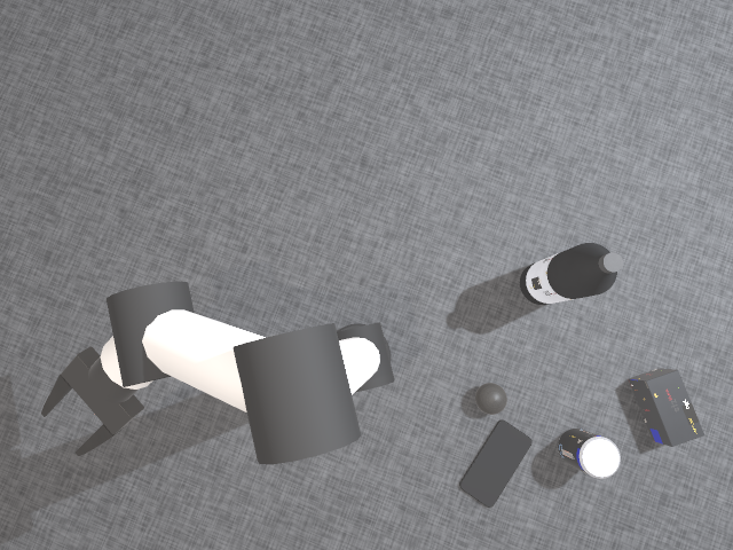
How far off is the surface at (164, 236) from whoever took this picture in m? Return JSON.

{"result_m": 1.185}

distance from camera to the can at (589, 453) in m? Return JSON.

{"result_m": 1.070}

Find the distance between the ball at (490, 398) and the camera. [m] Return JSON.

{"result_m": 1.122}

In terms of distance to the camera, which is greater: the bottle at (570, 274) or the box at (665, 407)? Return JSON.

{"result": "box"}

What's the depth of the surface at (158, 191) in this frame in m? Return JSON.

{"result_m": 1.195}

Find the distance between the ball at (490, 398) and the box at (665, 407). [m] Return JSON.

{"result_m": 0.326}

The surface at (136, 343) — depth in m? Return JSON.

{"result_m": 0.637}

